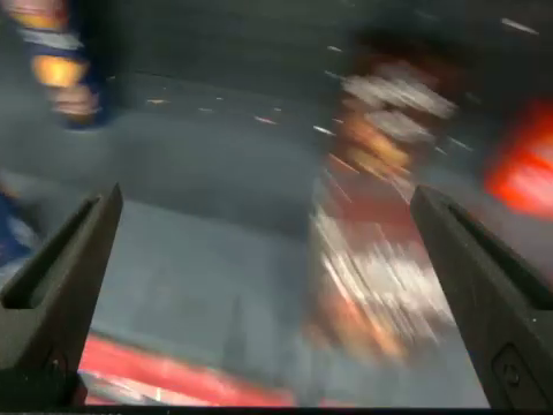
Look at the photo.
What's the camera's distance to the spot at pixel [478, 190] in cm?
About 44.3 centimeters
So how far away from us is the spot at pixel [115, 168] in this picture in cm?
About 42.2 centimeters
What depth does the camera see the spot at pixel [309, 140] at in cm?
About 46.3 centimeters
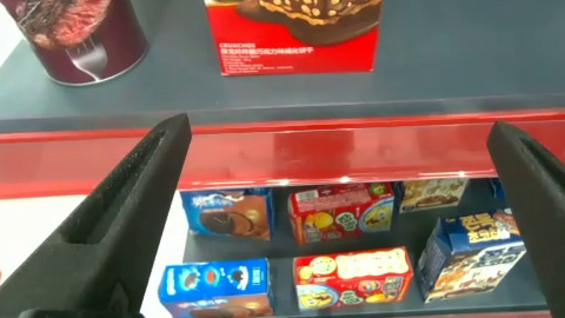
What's the camera's distance to the dark can located at [66, 7] in cm?
About 21.8 centimeters
So how far away from us is the spot at pixel [336, 24] in this picture in cm?
About 21.5 centimeters
What depth does the camera see the spot at pixel [373, 207] at in cm?
About 54.3 centimeters
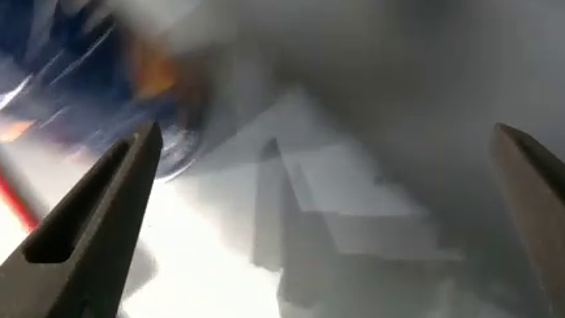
What's the camera's distance to the spot at pixel [477, 73] in cm?
About 24.6 centimeters
So how far away from us is the spot at pixel [259, 313] in this picture in cm?
About 21.7 centimeters
What depth does the camera see the spot at pixel [72, 230] at in cm?
About 8.9 centimeters
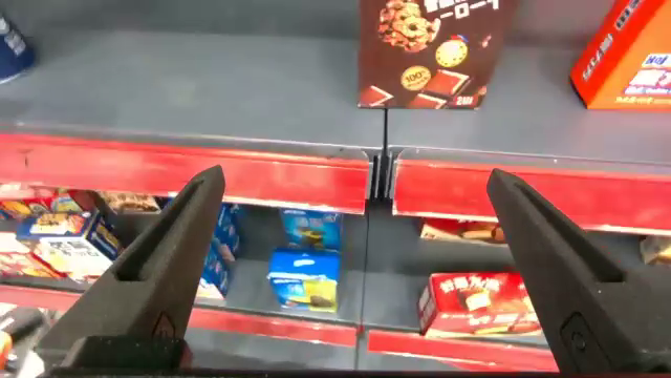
What's the camera's distance to the brown cookie box located at [425, 53] in cm?
About 21.8 centimeters
So how far away from us is the spot at pixel [237, 306] in this picture in cm?
About 57.9 centimeters
What depth does the camera see the spot at pixel [403, 243] at in cm?
About 63.2 centimeters
